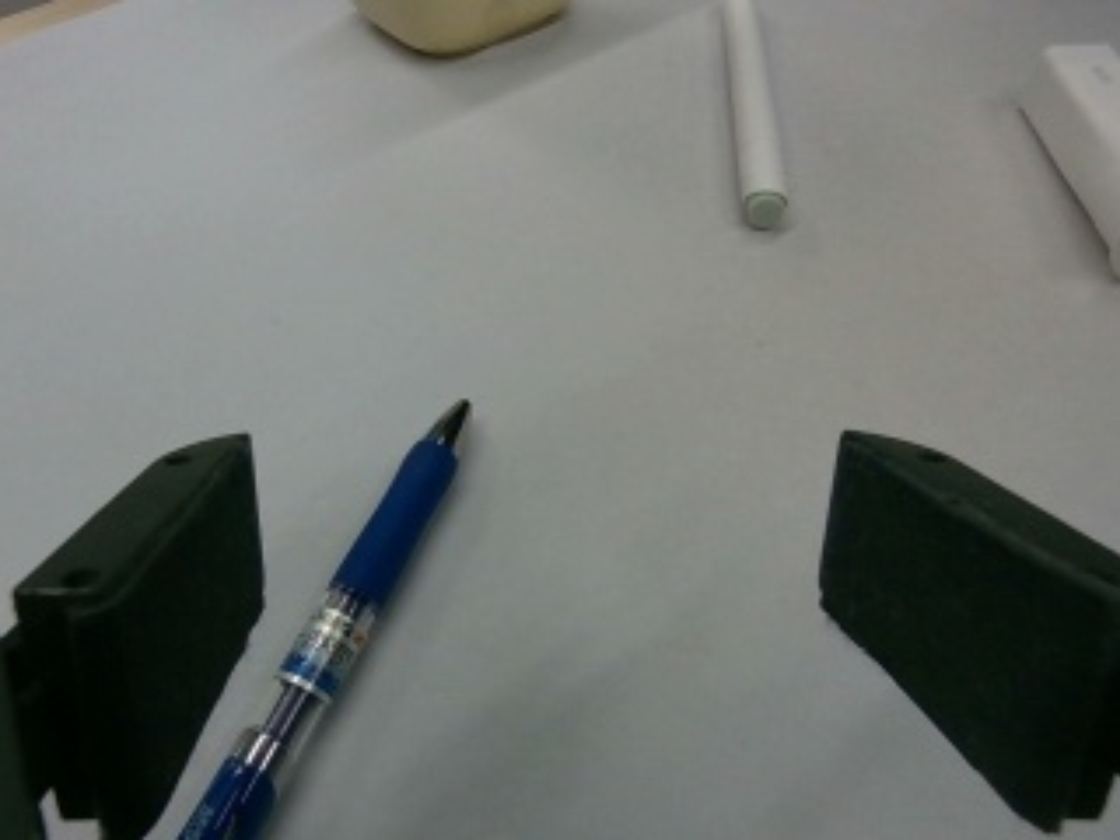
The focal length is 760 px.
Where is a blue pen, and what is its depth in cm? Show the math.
Pixel: (334, 656)
Edges: (315, 615), (363, 644)
Apparent size = √((363 − 315)² + (644 − 615)²) = 56 px
Physical size ≈ 1.1 cm
Depth = focal length × physical size / apparent size = 760 × 1.1 / 56 = 14.9 cm
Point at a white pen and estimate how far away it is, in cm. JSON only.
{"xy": [754, 120], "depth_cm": 24.6}
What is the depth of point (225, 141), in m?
0.281
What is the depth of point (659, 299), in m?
0.208
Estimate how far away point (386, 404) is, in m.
0.193
